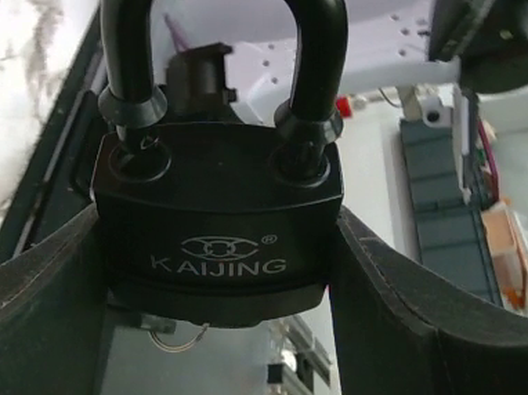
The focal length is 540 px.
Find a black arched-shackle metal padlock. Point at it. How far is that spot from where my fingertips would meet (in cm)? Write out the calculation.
Where the fingertips would meet: at (221, 218), depth ≈ 14.9 cm
Black arched-shackle metal padlock: at (220, 212), depth ≈ 10.8 cm
Forward = object depth − fingertip depth = 10.8 − 14.9 = -4.1 cm
Right of the fingertips ≈ 0.2 cm
Down from the fingertips ≈ -0.7 cm
Distance = √(forward² + right² + down²) = √((-4.1)² + 0.2² + (-0.7)²) = 4.2 cm
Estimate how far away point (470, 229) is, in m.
2.418
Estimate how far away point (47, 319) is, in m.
0.091
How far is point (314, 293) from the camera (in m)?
0.126
